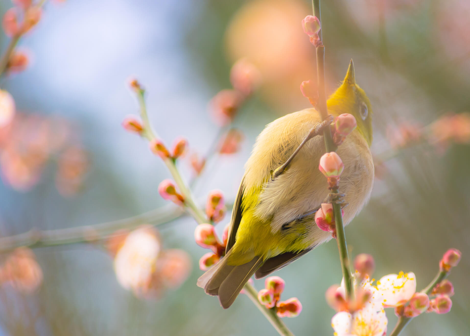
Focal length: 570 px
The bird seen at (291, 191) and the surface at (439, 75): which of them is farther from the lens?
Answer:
the surface at (439, 75)
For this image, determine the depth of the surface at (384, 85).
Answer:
approximately 0.214 metres
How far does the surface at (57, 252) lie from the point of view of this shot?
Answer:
approximately 0.240 metres
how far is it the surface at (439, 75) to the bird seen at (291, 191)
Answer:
approximately 0.099 metres
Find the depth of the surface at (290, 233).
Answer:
approximately 0.220 metres
